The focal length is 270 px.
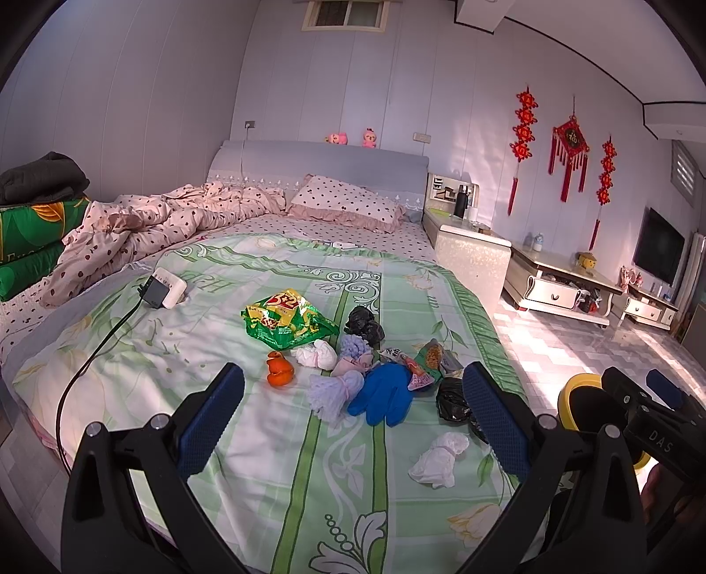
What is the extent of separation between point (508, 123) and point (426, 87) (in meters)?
0.861

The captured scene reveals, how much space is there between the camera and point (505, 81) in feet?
5.833

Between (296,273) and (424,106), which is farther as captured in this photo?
(424,106)

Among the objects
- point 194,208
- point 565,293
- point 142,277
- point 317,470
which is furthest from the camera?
point 565,293

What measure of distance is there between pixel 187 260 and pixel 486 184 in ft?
8.235

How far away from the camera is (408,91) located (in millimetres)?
2019

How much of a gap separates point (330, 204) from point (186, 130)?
4.884ft

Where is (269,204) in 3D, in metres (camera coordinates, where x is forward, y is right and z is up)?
(1.783, -0.597, 0.581)

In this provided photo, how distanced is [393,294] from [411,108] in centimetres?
219.6

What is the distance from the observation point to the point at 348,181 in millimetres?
2083

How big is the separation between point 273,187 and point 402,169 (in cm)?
109.8

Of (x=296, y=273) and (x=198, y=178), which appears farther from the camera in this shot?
(x=198, y=178)

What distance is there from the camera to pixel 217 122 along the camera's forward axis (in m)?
2.077

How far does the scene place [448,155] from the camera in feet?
7.274

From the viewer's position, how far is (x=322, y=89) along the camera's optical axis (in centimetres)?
210.8

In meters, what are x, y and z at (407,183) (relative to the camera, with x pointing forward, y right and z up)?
(2.086, 0.436, 0.852)

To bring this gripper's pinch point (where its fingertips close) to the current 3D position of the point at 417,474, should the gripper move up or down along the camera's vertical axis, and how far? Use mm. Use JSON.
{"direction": "down", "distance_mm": 173}

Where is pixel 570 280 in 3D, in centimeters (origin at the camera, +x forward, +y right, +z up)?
(188.8, 196.0, 6.2)

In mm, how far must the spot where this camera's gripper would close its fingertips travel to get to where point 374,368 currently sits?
312

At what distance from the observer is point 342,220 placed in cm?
178.9

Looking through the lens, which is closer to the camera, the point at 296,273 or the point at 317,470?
the point at 317,470

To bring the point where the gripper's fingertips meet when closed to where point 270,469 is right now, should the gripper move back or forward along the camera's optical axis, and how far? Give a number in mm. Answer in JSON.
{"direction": "forward", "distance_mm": 109}

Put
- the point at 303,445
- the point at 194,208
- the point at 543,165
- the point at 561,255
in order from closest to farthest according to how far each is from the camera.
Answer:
the point at 303,445 < the point at 194,208 < the point at 543,165 < the point at 561,255

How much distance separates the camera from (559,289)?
184.1 cm

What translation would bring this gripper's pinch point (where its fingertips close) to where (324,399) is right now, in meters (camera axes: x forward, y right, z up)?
(0.194, -0.038, -0.109)

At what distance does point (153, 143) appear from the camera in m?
1.392

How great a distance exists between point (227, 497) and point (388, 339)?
41.8 cm
